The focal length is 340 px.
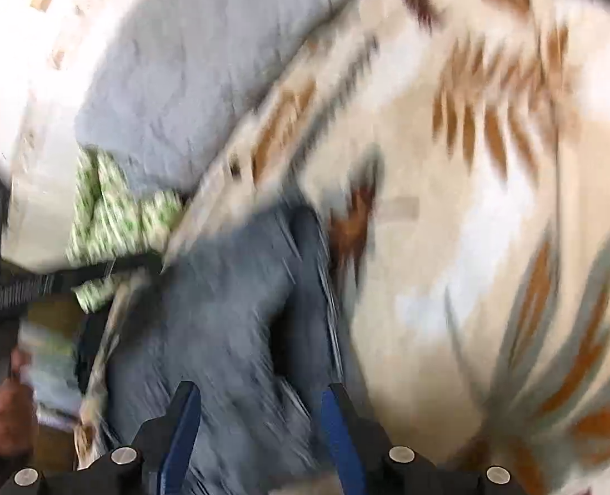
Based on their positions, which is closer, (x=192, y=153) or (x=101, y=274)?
(x=101, y=274)

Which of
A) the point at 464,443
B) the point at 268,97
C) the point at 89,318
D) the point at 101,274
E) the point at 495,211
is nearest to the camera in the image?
the point at 464,443

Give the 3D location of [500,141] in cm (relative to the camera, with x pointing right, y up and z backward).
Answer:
(11.1, 6.3, -16.5)

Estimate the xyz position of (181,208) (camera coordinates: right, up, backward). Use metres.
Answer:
(-0.245, 0.083, -0.655)

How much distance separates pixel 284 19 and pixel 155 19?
0.785 feet

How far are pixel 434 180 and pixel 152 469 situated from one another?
0.648 feet

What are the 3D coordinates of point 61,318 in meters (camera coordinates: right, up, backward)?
(-0.916, -0.244, -1.032)

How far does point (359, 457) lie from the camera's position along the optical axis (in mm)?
75

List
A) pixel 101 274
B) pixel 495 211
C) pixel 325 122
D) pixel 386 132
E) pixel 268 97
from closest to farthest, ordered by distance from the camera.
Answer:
pixel 495 211, pixel 101 274, pixel 386 132, pixel 325 122, pixel 268 97

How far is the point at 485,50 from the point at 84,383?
99.5 centimetres

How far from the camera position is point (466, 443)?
0.111m

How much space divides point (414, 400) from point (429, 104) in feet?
0.665

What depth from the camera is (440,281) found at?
160 mm

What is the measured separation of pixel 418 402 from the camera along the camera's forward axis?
138 mm

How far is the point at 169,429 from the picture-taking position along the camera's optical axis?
0.254 feet

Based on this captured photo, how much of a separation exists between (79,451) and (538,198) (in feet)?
2.865

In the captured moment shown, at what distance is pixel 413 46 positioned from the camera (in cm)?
28.0

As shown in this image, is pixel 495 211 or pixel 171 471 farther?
pixel 495 211

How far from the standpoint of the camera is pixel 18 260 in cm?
107.3

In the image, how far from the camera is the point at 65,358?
0.956m

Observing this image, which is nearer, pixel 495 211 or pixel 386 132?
pixel 495 211

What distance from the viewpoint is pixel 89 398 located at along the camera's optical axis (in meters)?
0.629

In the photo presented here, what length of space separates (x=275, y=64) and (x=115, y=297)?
657mm
